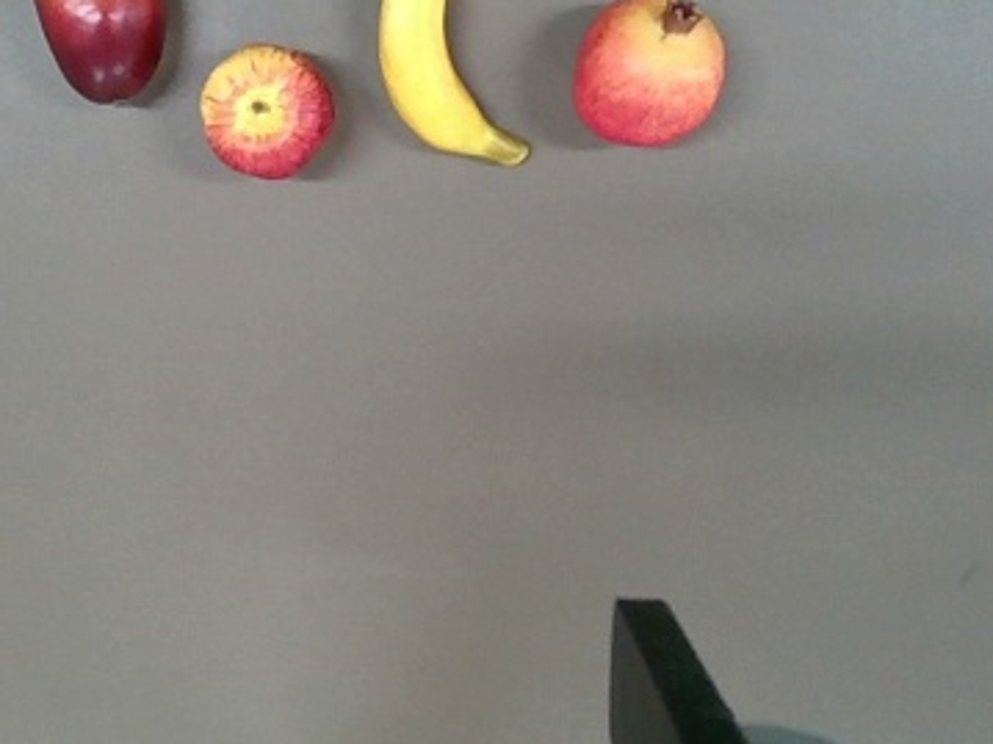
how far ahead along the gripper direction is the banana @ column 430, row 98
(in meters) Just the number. 0.424
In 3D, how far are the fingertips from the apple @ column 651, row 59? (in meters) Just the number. 0.426
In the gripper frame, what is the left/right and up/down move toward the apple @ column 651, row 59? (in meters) right 0.152, then up 0.124
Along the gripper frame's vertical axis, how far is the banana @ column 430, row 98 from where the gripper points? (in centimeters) up 10.7
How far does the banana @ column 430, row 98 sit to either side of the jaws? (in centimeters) right 4.6
